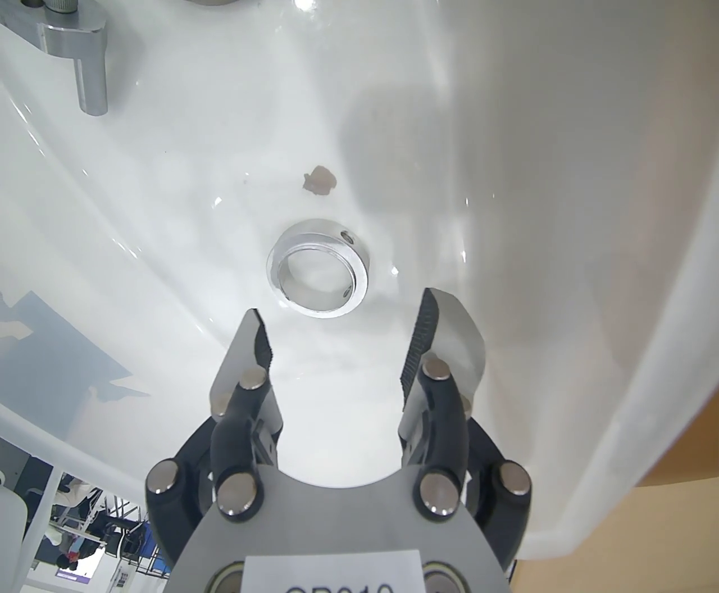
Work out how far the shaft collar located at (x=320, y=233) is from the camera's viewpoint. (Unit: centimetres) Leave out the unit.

13.1

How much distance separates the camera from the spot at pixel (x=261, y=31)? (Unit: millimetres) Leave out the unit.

87

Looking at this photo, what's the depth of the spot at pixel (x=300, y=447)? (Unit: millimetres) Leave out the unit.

282

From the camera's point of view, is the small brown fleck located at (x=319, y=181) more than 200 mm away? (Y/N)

N

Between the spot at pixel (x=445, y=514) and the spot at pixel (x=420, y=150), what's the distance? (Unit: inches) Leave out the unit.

4.5

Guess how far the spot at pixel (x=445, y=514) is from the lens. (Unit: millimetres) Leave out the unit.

52

